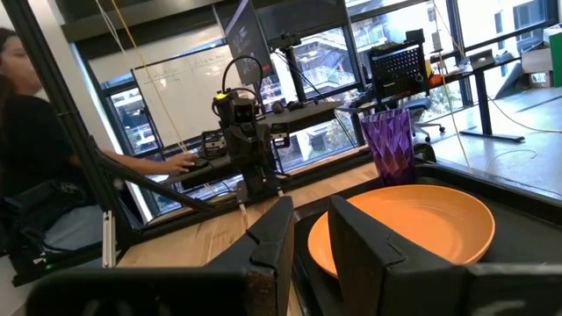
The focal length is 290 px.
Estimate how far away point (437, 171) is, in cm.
57.1
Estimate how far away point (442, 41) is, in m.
4.082
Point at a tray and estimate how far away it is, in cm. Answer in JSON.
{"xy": [525, 211], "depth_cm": 39.6}
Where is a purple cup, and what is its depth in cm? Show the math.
Location: (387, 127)
Endpoints: (371, 151), (412, 145)
Size in pixels = sqrt((412 - 371)^2 + (151 - 145)^2) = 41 px
Physical size: about 7.7 cm
Depth = focal length * physical size / size in pixels = 290 * 7.7 / 41 = 54.5 cm
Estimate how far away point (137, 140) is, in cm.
359.0
